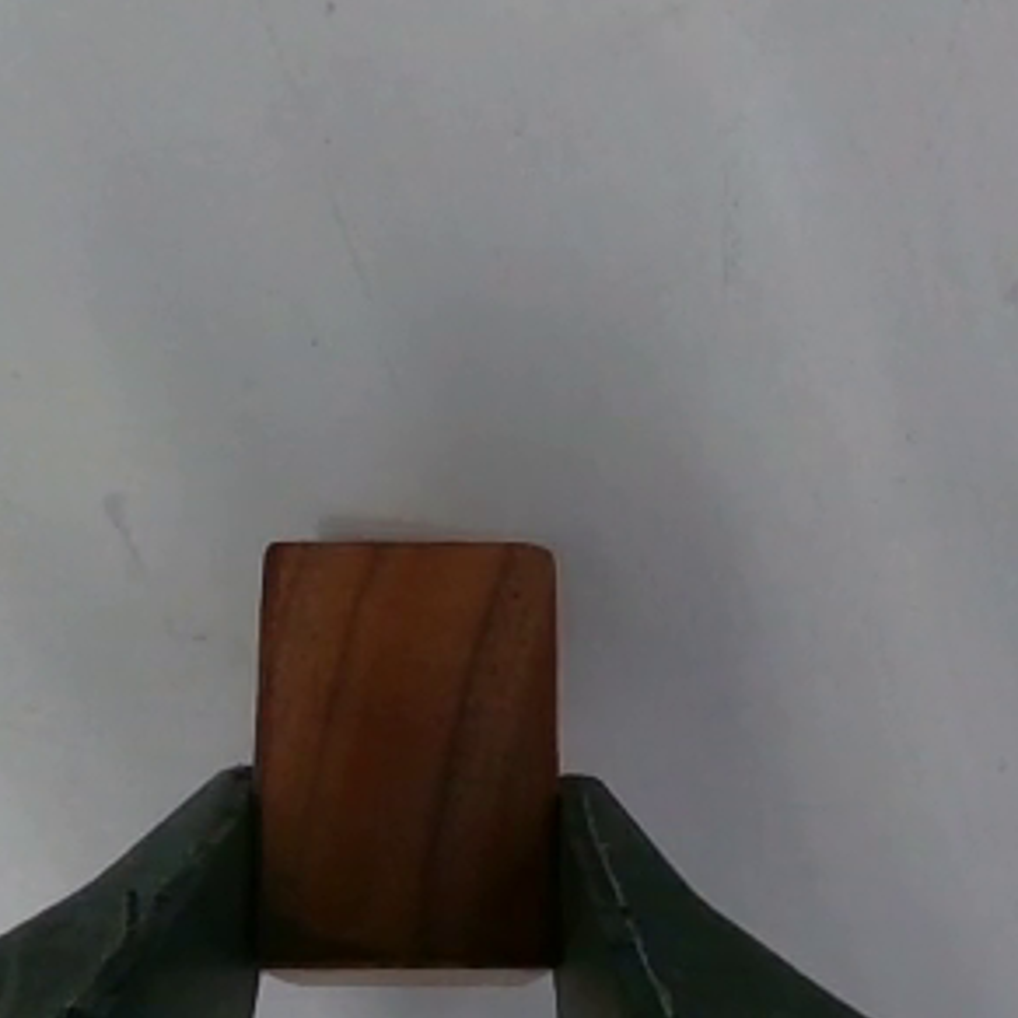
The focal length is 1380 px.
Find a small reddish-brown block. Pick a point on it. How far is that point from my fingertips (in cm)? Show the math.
Where the fingertips would meet: at (408, 803), depth ≈ 14.9 cm
Small reddish-brown block: at (404, 648), depth ≈ 13.5 cm
Forward = object depth - fingertip depth = 13.5 - 14.9 = -1.4 cm
Right of the fingertips ≈ 0.0 cm
Down from the fingertips ≈ -1.7 cm
Distance = √(forward² + right² + down²) = √((-1.4)² + 0.0² + (-1.7)²) = 2.2 cm
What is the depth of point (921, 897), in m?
0.180
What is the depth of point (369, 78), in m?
0.130
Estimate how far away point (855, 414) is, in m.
0.148
